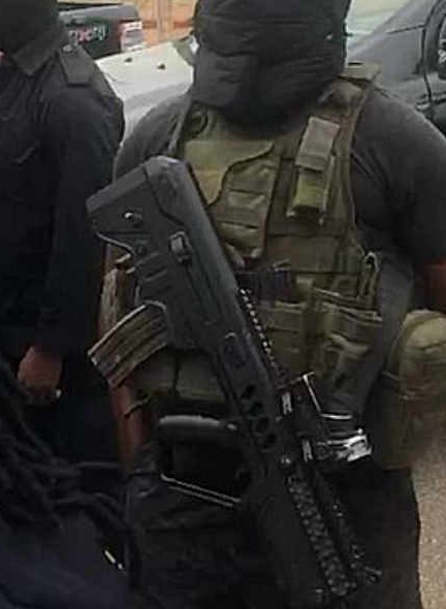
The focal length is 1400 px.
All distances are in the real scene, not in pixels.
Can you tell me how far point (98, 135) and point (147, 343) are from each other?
3.77ft

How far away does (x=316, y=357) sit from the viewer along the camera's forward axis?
193 centimetres

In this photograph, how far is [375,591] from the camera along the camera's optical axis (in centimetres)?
201

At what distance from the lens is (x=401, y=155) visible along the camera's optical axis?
1975 mm

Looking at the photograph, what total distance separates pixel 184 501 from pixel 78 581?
3.38ft

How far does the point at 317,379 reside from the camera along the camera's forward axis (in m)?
1.93

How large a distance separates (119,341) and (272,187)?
312 mm

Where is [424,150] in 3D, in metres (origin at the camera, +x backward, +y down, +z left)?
(-2.00, -0.22, -0.29)

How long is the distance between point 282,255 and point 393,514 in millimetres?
423

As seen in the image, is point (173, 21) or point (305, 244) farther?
point (173, 21)

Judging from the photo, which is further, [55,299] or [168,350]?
[55,299]

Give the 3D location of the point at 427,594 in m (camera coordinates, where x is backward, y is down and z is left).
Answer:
(-3.44, 0.70, -0.50)

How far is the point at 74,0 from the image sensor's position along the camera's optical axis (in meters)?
13.4

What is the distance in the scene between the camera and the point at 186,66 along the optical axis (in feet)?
15.8

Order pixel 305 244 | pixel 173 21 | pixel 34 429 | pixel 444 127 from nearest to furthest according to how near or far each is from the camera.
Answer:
pixel 34 429 < pixel 305 244 < pixel 444 127 < pixel 173 21

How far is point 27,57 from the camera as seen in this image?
10.2 ft

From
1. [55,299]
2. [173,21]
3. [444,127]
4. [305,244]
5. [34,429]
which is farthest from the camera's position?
[173,21]

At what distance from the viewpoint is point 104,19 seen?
37.1 feet

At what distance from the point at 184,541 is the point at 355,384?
13.8 inches

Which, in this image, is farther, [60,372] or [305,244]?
[60,372]

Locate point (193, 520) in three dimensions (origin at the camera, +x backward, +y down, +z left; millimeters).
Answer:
(-2028, 311, 42)

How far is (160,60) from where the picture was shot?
5022mm

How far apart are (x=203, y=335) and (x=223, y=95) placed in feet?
1.21
